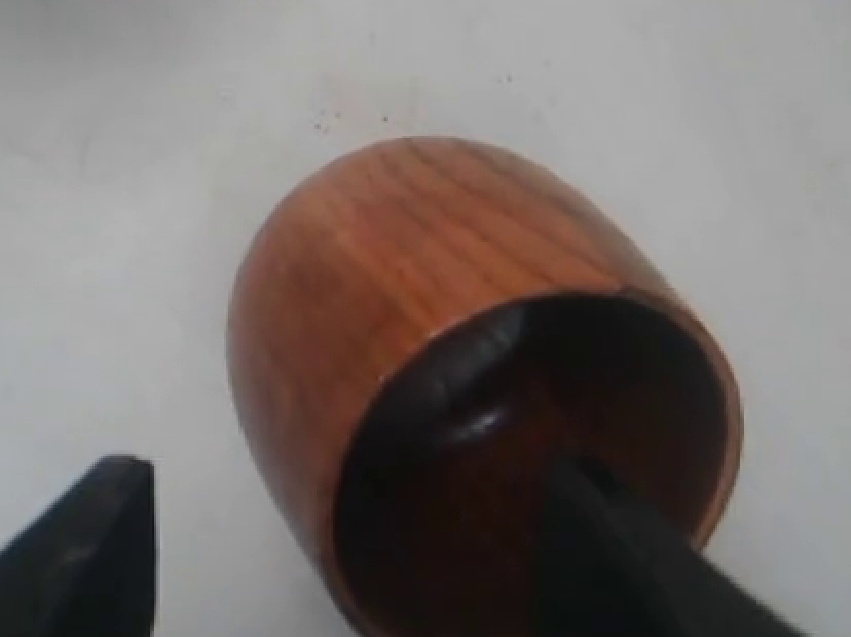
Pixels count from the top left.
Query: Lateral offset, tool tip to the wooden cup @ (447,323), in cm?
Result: 1.2 cm to the right
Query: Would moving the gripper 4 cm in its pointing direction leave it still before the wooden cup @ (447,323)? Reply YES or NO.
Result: NO
